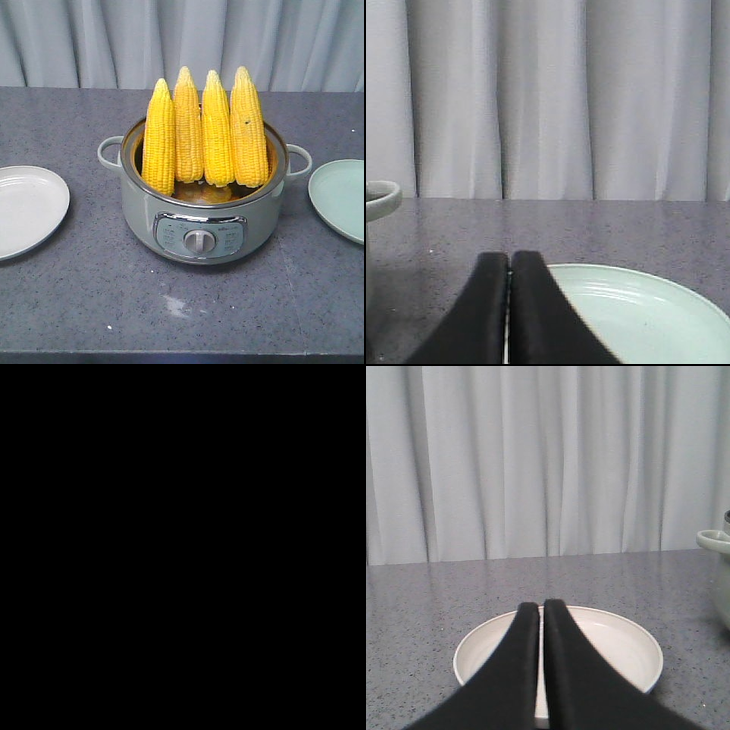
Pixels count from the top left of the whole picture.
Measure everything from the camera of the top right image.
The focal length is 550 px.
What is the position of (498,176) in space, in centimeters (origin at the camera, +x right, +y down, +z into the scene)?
(-6.9, -0.7, 77.3)

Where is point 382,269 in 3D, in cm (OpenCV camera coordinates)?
(-15.8, 8.4, 53.0)

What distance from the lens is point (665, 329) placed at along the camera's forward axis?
409mm

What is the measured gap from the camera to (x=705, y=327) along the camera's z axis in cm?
39.5

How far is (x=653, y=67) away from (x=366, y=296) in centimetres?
50.5

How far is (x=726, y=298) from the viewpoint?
490 millimetres

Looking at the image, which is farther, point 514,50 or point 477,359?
point 514,50

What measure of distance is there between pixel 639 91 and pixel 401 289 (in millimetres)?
426

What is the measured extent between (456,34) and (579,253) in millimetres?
349

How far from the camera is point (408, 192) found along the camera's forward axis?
78.3 cm

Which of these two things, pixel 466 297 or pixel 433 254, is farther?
pixel 433 254

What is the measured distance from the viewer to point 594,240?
62.0 cm

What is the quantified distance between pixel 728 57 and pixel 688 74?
0.058 metres

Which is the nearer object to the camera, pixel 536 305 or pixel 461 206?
pixel 536 305

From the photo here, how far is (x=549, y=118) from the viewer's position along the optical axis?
0.758 meters

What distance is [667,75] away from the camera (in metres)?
0.739

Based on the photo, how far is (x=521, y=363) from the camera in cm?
8.6

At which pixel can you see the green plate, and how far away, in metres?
(668,334), 0.403 metres
